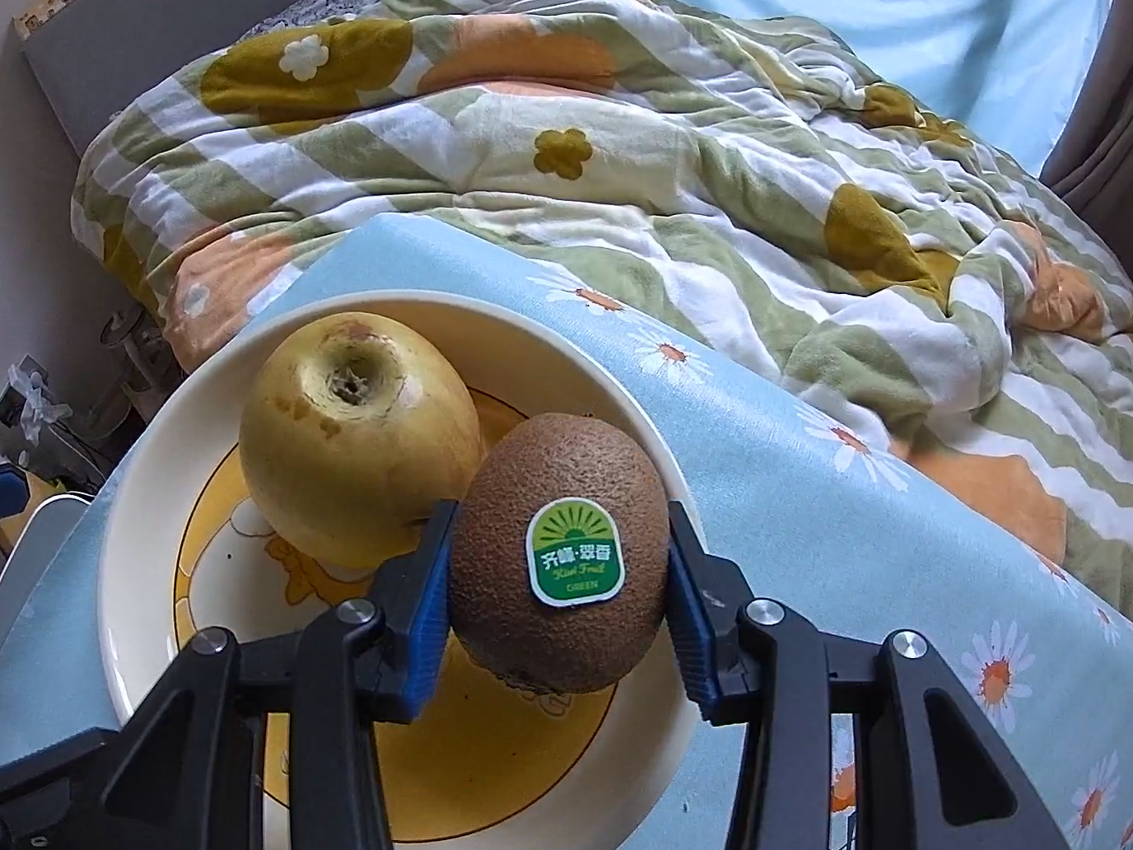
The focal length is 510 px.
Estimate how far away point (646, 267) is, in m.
0.407
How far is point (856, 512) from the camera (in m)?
0.158
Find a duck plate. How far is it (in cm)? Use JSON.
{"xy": [142, 484], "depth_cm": 13.6}
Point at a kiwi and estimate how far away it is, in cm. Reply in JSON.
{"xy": [561, 553], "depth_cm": 9.0}
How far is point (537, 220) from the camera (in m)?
0.515
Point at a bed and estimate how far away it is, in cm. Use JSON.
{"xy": [637, 154], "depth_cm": 50.1}
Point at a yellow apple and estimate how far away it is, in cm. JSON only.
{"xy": [356, 431], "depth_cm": 11.0}
